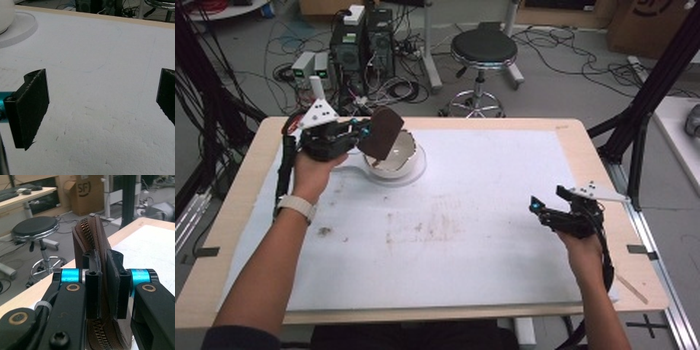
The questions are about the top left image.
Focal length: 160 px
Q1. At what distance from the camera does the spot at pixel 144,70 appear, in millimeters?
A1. 255 mm

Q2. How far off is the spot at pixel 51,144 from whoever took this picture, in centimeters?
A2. 17.8 cm

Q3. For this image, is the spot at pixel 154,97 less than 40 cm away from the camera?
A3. yes

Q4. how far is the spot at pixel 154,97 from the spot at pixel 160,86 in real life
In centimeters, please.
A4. 11.5 cm

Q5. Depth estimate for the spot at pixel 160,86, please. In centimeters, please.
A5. 10.8 cm

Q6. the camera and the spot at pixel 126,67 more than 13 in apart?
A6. no

